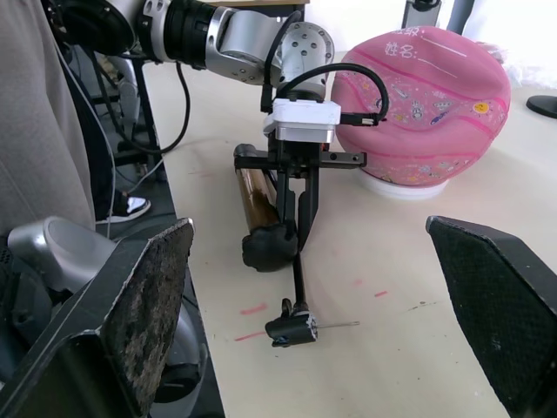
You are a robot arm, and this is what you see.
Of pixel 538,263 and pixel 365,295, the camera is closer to pixel 538,263.
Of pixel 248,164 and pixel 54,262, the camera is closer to pixel 248,164.
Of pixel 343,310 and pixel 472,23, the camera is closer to pixel 343,310.
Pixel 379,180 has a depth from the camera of 36.9 cm.
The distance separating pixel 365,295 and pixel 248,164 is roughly 14.7 cm.
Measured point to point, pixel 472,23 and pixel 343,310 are 103.8 cm apart.
